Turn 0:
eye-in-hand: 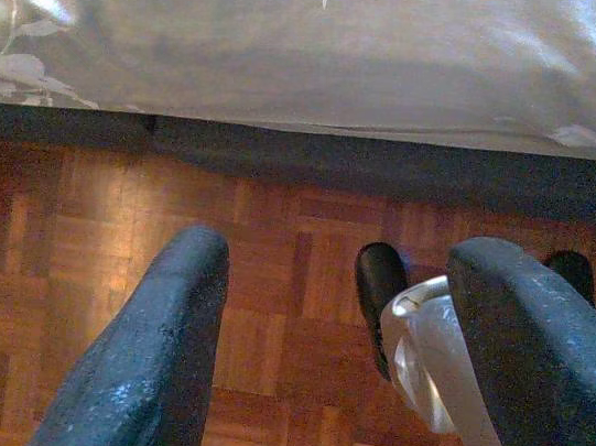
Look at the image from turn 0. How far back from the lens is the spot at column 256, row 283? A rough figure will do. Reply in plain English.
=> It's about 27 inches away.
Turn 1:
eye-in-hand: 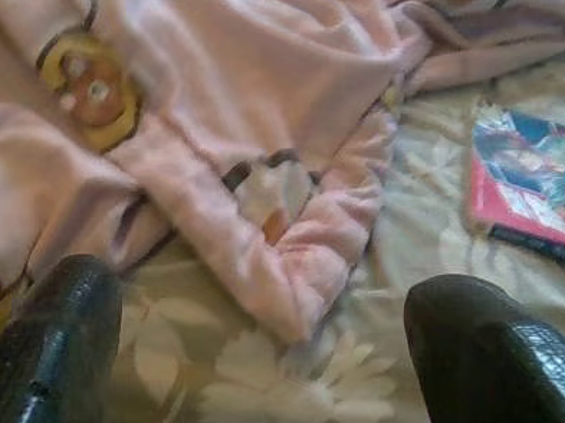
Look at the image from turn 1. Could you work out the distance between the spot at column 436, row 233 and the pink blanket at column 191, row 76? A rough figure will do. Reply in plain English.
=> About 7 inches, straight-line.
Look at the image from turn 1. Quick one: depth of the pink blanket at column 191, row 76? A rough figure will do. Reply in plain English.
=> Roughly 15 inches.
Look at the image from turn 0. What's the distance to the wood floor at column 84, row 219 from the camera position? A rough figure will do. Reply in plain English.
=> Somewhere near 28 inches.
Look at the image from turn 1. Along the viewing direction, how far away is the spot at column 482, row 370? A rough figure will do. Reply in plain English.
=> That's 3 inches.
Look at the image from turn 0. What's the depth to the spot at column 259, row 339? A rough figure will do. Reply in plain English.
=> It's roughly 27 inches from the lens.
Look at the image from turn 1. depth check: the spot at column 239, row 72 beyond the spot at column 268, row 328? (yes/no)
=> yes
